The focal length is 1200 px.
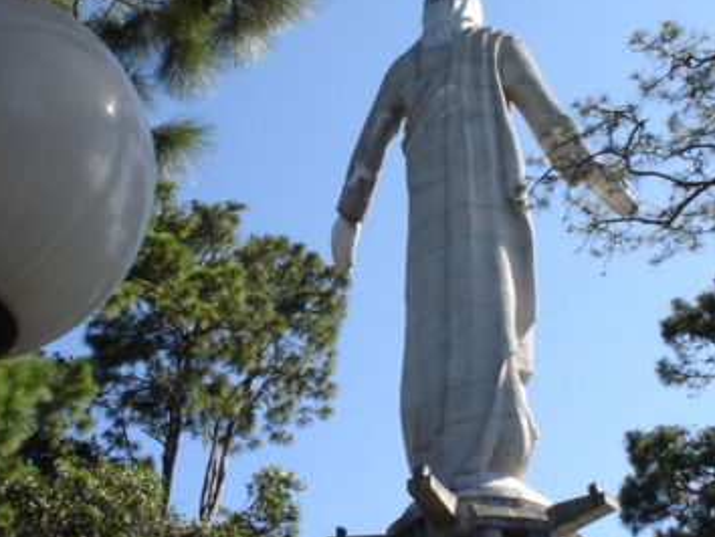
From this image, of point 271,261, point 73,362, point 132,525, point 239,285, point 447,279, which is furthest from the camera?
point 271,261

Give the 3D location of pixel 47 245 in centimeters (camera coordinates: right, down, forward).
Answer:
(-50, -4, 196)

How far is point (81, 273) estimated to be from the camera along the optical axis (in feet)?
6.70

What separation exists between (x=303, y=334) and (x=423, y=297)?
8.55 metres

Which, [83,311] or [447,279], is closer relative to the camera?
[83,311]

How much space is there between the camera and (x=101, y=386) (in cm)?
1749

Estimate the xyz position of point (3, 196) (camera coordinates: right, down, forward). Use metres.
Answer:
(-0.56, -0.11, 1.89)

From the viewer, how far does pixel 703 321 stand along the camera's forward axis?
335 inches

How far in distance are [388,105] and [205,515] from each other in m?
7.55

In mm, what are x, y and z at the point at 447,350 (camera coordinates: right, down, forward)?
(683, 621, 9143)

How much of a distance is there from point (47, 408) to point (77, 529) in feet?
14.3

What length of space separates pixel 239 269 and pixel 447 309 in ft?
20.3

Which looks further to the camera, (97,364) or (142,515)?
(97,364)

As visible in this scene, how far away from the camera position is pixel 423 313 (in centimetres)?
951

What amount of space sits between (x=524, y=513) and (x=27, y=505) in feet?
19.8

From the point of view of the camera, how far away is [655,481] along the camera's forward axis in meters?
7.85

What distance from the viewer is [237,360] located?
16879 millimetres

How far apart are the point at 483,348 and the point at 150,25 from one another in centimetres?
434

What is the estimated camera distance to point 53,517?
39.6ft

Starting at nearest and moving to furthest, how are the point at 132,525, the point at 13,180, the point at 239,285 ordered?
1. the point at 13,180
2. the point at 132,525
3. the point at 239,285

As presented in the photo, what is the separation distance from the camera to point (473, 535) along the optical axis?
8.10 metres

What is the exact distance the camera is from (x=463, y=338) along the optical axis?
29.9 feet
